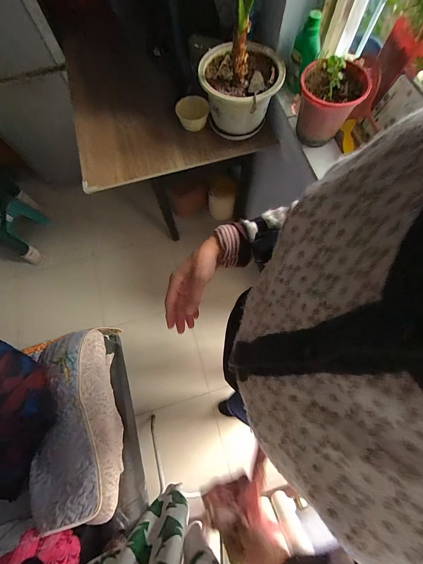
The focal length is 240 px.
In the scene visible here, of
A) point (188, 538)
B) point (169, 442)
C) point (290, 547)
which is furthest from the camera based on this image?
point (169, 442)

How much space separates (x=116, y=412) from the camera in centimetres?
88.0

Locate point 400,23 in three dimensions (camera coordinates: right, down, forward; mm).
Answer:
(502, -686, 638)

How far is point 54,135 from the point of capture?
138.2 centimetres

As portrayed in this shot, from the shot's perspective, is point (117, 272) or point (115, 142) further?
point (117, 272)

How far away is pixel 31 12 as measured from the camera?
93.4 cm

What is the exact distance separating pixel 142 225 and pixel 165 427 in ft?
4.04

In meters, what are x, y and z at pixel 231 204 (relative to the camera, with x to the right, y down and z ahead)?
(0.124, -0.483, 1.500)

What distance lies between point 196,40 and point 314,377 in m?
1.17

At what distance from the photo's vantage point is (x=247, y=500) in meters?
0.45

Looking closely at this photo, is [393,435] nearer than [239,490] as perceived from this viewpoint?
Yes

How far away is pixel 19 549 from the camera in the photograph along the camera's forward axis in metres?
0.69

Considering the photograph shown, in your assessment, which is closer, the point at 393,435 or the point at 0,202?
the point at 393,435

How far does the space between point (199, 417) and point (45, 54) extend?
1.91m

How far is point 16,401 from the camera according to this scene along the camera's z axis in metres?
0.80

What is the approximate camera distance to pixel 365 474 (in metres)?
0.18

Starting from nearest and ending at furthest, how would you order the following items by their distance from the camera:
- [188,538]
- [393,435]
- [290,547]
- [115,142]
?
[393,435]
[290,547]
[188,538]
[115,142]

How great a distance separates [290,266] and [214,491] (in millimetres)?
502

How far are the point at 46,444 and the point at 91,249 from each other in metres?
1.18

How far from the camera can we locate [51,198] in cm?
182.3

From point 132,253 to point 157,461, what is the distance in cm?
125.9

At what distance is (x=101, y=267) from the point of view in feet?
5.67

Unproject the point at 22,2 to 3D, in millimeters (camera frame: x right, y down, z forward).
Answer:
(-711, -1055, 905)
